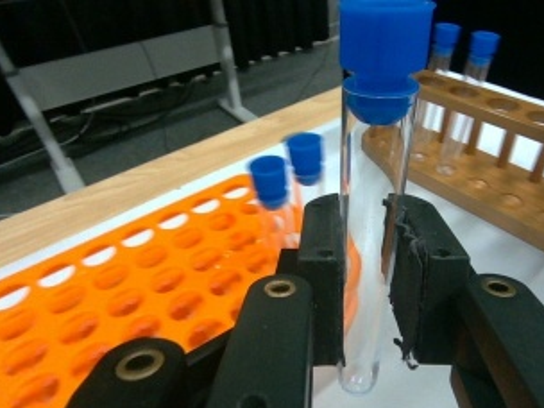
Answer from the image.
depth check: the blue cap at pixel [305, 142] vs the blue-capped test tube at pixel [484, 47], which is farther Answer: the blue-capped test tube
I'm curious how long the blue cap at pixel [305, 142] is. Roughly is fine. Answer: 0.02m
